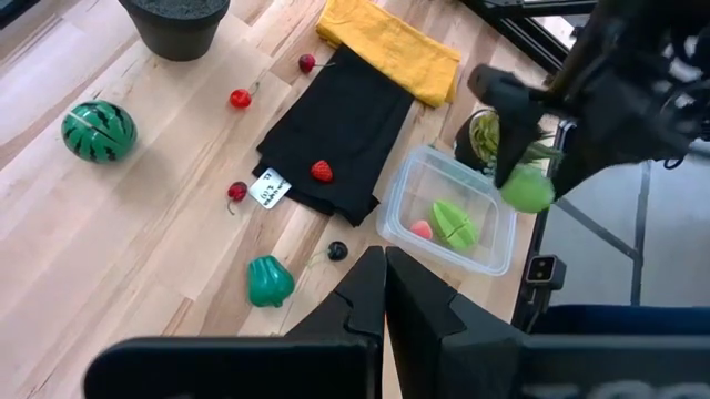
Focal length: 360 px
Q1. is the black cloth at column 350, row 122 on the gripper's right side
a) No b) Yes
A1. a)

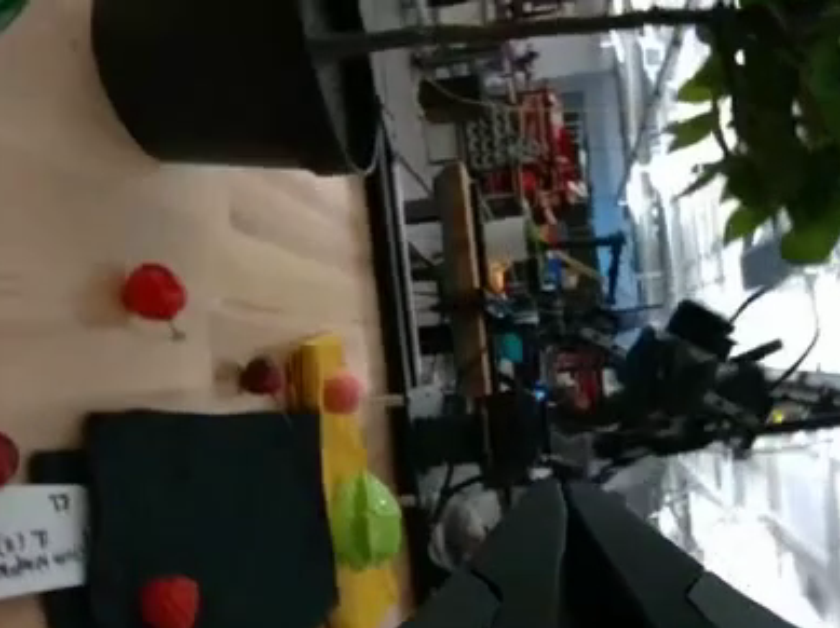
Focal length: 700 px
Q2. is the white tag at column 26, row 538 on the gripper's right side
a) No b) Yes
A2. a)

